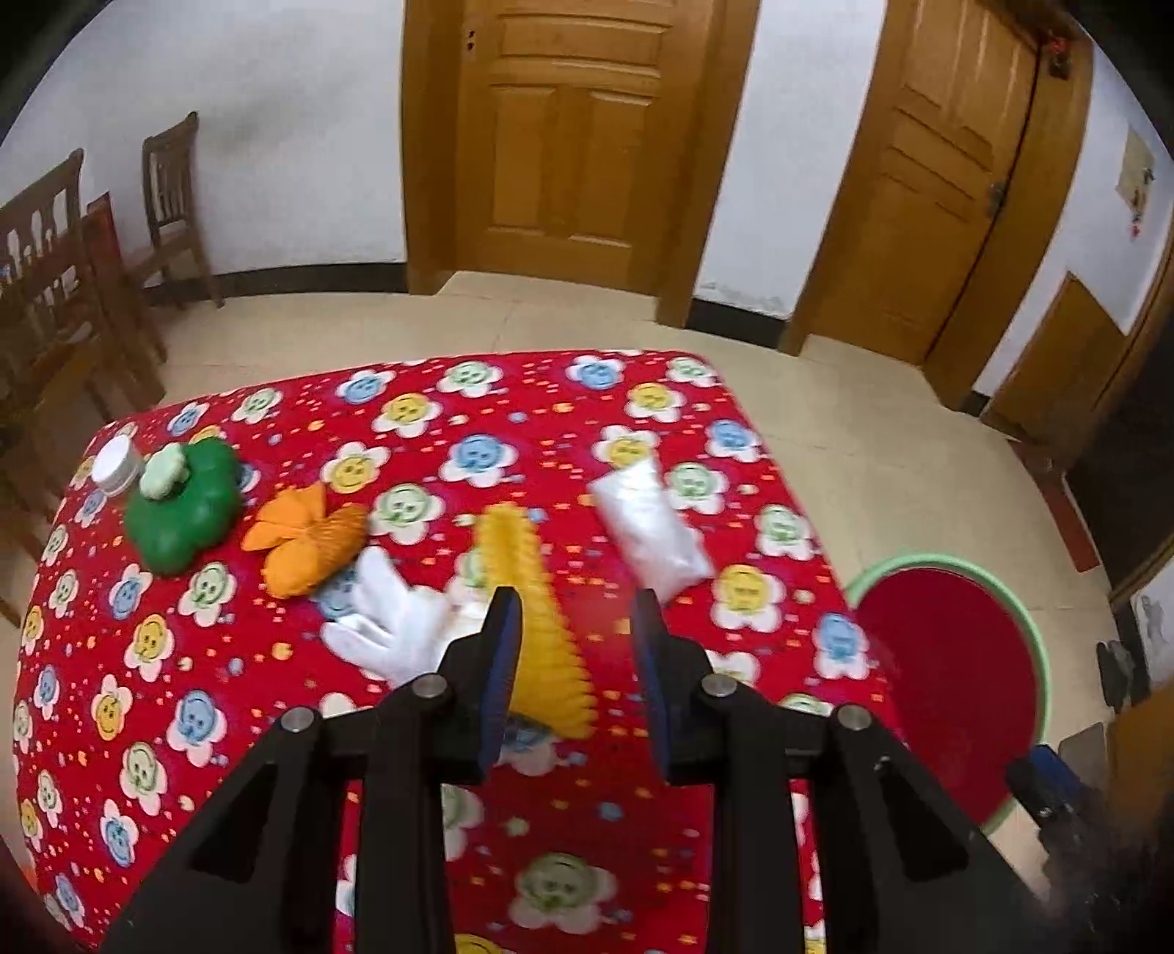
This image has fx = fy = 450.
What would a ruler say the white plastic wrapper at pixel (x=658, y=544) is, lengthwise, in cm? -> 6.6cm end to end.
For my lab report, what is the width of the white plastic wrapper at pixel (x=658, y=544), in cm? -> I'd put it at 3.1cm.
What's the distance to the green flower-shaped box from the camera position, in cm? -> The green flower-shaped box sits about 20.1cm away.
